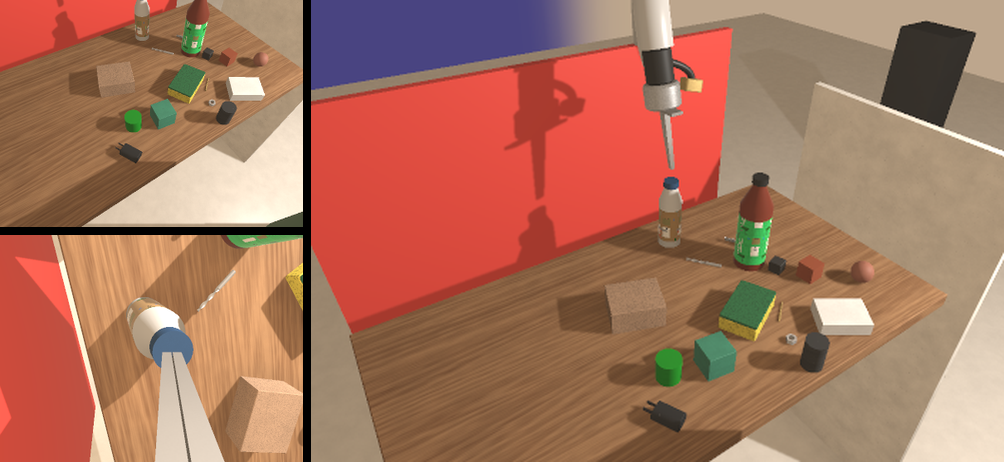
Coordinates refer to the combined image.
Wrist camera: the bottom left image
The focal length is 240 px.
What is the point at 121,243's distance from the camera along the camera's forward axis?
0.906 ft

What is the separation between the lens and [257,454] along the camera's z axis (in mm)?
417

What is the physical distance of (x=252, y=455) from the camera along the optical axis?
0.415 m

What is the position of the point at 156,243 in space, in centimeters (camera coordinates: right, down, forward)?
(0.6, -13.0, 28.3)

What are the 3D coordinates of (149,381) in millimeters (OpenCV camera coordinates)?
(-3, 44, 339)

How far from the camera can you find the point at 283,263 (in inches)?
12.53

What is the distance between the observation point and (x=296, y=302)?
1.118ft

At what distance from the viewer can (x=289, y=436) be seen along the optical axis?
35.4cm

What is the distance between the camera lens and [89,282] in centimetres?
28.4

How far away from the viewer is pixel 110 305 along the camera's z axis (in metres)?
0.298
